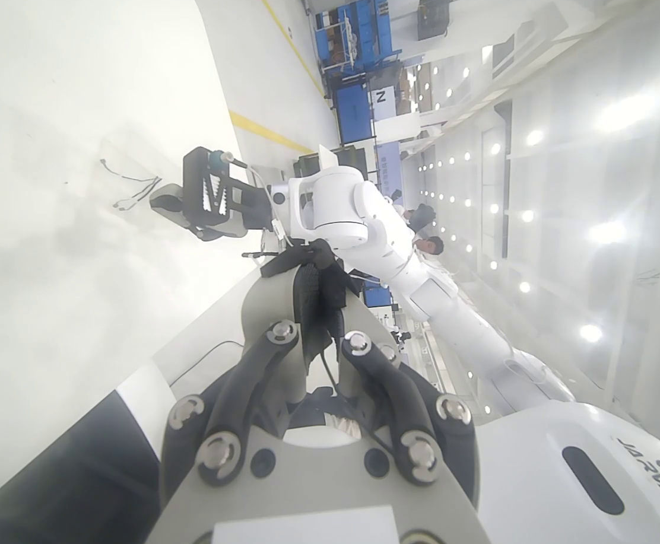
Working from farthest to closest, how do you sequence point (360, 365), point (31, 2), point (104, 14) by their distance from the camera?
point (104, 14) > point (31, 2) > point (360, 365)

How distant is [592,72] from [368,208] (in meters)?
5.743

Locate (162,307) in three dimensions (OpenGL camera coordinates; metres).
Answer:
(-0.250, -0.053, -0.390)

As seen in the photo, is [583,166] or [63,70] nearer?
[63,70]

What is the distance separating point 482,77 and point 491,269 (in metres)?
3.892

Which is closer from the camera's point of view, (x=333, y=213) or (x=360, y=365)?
(x=360, y=365)

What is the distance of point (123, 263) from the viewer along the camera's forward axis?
1.113 ft

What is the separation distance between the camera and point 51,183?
0.273 m

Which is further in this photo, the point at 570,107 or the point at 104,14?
the point at 570,107

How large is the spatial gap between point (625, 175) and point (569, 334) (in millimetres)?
2420

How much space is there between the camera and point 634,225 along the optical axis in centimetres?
342.2

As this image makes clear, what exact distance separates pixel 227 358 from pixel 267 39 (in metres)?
3.124

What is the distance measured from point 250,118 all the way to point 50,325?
240.1 centimetres

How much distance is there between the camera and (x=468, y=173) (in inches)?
250.26

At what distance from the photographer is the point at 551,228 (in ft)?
14.768

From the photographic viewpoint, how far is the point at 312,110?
4162 mm

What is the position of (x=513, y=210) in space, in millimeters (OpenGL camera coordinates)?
(3596, 1203, -5249)

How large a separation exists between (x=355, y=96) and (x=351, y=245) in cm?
613.2

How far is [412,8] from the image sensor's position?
442.7 centimetres

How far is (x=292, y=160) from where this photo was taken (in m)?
3.078

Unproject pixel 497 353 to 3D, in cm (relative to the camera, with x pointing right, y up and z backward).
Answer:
(31.8, -15.5, -50.6)

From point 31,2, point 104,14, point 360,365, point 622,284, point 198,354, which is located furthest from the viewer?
point 622,284

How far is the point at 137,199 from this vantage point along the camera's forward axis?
369 mm
